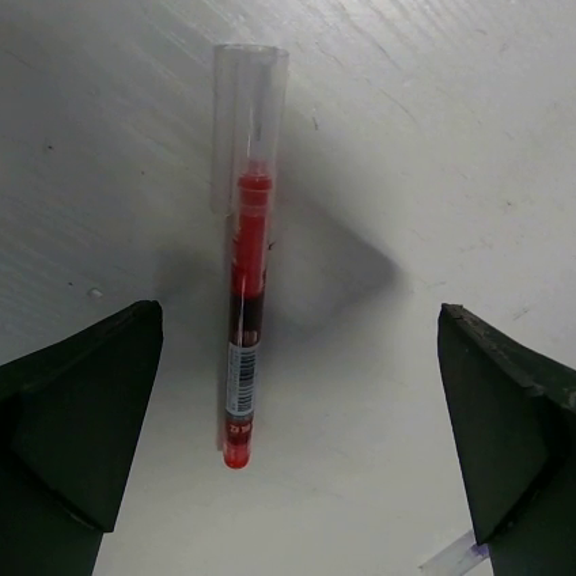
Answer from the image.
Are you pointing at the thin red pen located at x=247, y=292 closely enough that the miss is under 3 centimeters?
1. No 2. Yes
2.
